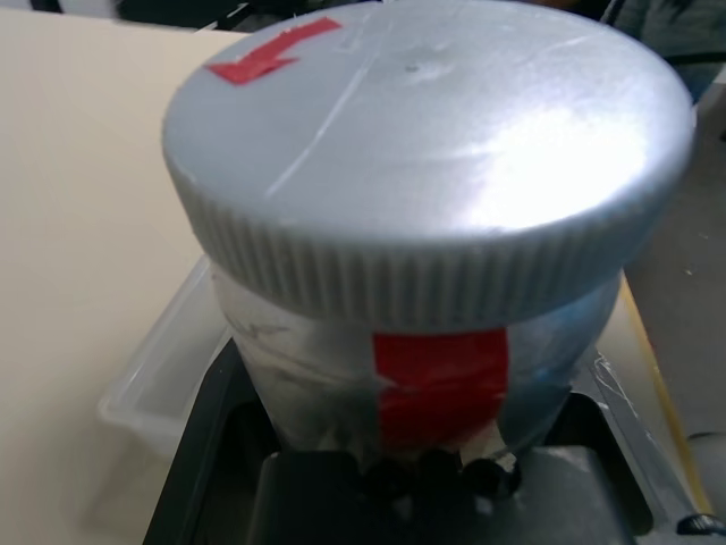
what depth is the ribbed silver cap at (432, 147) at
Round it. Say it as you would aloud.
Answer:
Five centimetres
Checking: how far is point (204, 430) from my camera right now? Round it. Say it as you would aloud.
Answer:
Eight centimetres
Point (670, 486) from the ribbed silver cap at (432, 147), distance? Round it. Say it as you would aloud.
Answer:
Six centimetres
